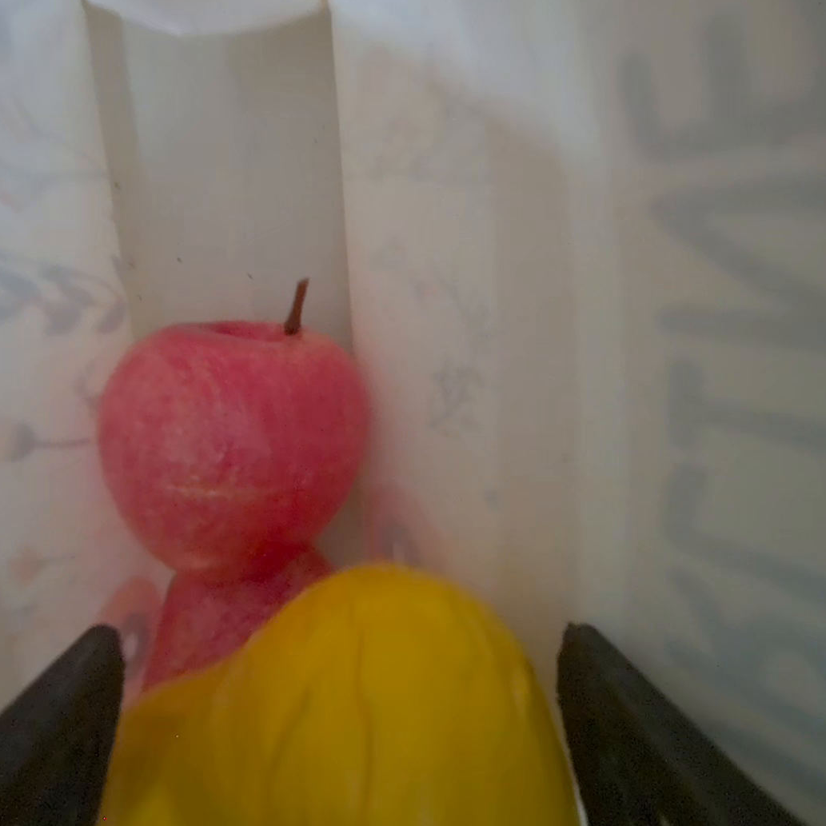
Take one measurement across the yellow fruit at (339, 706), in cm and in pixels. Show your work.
Real span ≈ 7.0 cm
Edges: (133, 706), (547, 706)
Span in the image = 547 - 133 = 414 px
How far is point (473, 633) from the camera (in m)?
0.09
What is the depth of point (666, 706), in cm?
7.3
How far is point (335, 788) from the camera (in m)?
0.07
